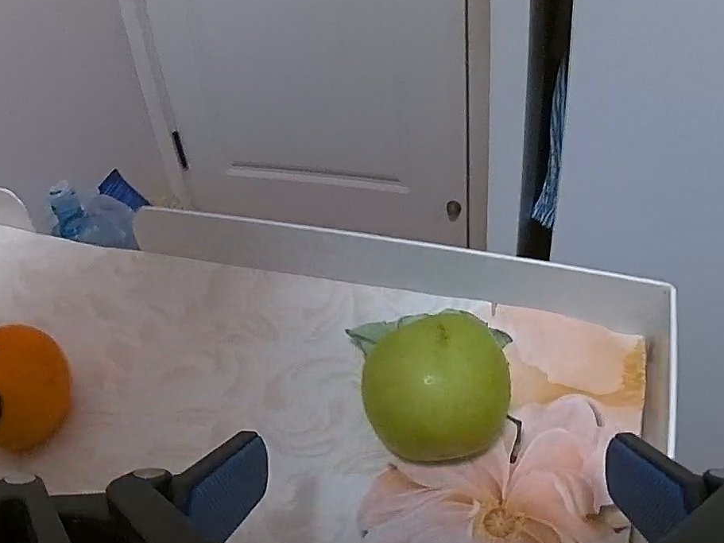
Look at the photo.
The real width of the green apple at pixel column 435, row 379 is roughly 5.2 cm.
From the lens, the orange at pixel column 25, row 365 is about 20.5 cm away.
The distance from the green apple at pixel column 435, row 379 to the orange at pixel column 25, row 365 is 17.2 cm.
